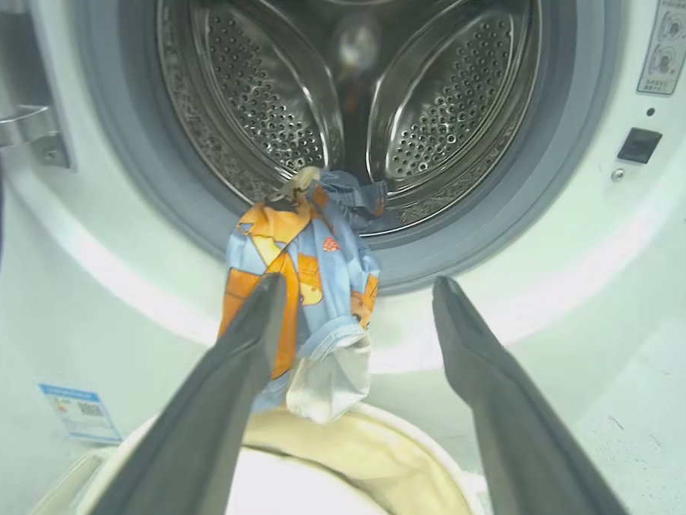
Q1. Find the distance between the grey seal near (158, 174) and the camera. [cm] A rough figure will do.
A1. 28

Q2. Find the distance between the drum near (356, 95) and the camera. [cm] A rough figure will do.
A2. 56

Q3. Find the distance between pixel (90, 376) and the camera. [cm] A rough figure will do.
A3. 41

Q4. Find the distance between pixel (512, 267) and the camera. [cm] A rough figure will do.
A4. 30

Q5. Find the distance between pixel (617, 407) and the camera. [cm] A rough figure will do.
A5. 64

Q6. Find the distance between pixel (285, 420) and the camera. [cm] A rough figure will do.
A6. 38

